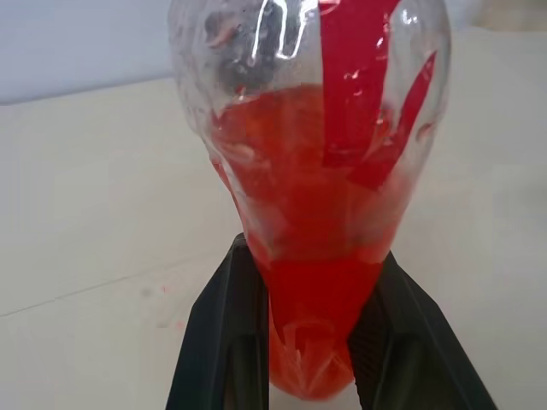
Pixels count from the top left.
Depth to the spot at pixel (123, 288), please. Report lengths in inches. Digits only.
8.1

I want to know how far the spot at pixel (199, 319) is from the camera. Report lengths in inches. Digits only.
2.5

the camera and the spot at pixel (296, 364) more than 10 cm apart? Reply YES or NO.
NO.

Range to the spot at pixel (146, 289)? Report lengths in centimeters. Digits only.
20.4

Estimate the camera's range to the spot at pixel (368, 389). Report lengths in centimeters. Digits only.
6.8

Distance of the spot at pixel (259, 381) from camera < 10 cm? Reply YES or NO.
YES.

